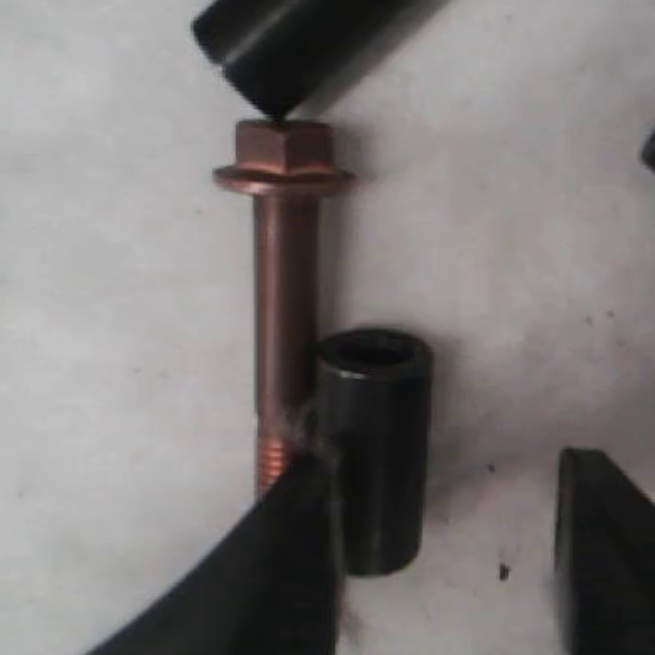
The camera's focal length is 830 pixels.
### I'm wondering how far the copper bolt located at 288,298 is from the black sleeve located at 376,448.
2.6 centimetres

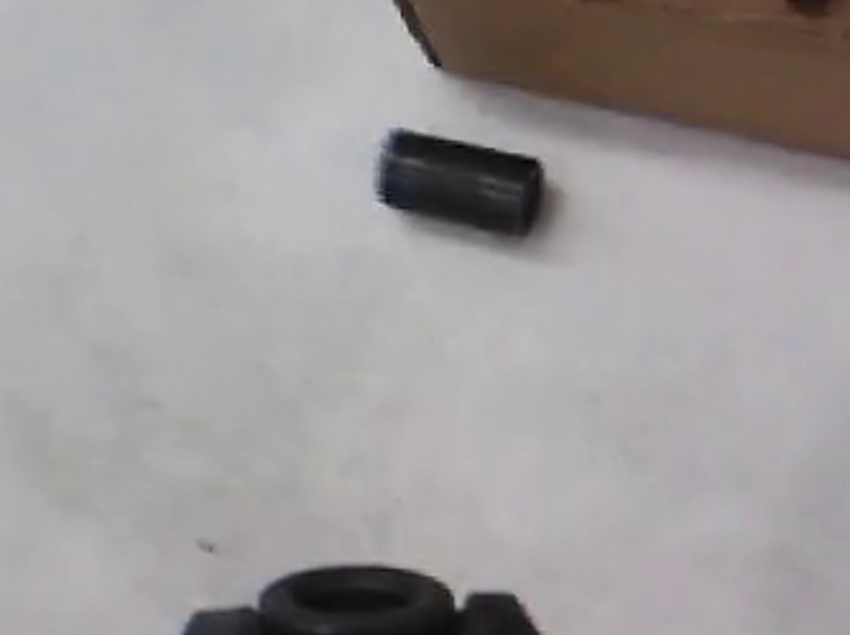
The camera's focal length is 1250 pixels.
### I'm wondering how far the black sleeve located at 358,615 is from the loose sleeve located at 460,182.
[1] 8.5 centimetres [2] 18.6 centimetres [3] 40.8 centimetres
2

